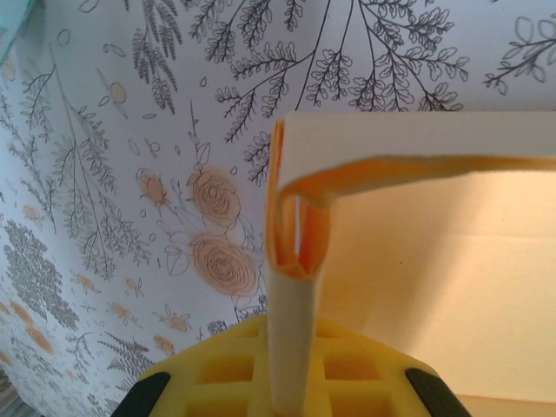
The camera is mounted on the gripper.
How far off is the spot at (166, 255) from whoever took this picture? approx. 7.8 in
Find out if the spot at (307, 31) is farther than 2 in from the camera yes
Which one is more in the foreground, the spot at (168, 311) or the spot at (77, 129)? the spot at (77, 129)
What's the straight distance from the spot at (168, 311) over to the spot at (251, 59)? approx. 6.9 in
Give me the depth of the spot at (137, 183). approx. 7.0 in
Given the spot at (486, 65) and the spot at (251, 59), return the one farther from the camera. the spot at (251, 59)
Determine the distance from the spot at (307, 31) to the spot at (486, 65). approx. 2.1 in
